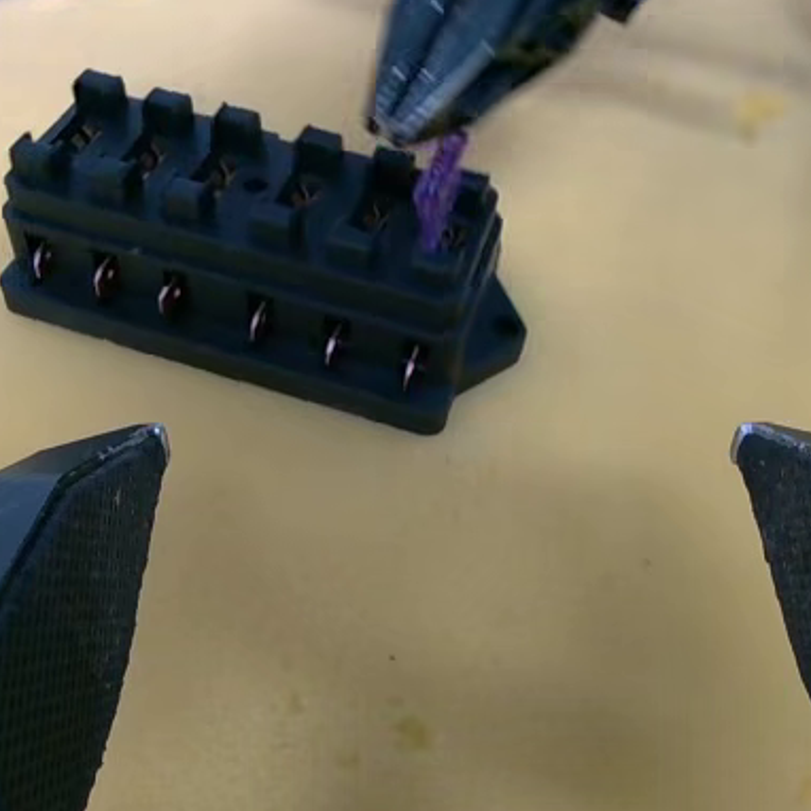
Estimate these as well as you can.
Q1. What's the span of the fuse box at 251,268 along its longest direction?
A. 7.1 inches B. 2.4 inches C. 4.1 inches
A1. C.

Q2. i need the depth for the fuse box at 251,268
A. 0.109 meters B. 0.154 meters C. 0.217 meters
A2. B.

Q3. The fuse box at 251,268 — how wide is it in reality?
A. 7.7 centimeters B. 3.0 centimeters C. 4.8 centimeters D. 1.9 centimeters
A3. C.

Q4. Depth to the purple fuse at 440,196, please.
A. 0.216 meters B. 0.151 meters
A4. B.

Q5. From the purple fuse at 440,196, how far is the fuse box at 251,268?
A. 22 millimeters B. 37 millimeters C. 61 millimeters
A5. B.

